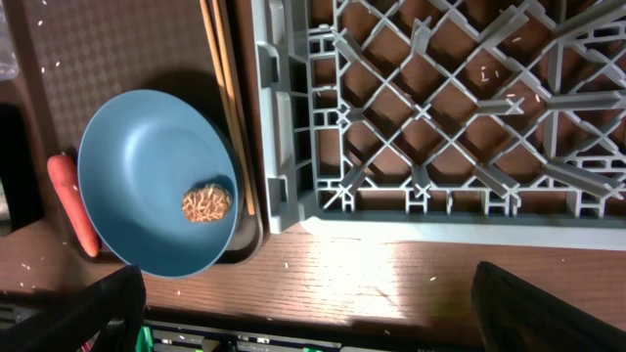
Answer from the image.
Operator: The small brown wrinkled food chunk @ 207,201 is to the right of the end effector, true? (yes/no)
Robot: No.
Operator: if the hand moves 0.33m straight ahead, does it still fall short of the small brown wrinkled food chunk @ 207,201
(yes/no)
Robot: No.
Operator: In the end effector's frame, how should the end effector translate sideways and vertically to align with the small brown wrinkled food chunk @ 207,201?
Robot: Left 0.111m / down 0.097m.
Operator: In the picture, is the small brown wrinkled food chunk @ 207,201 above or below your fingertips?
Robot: Above.
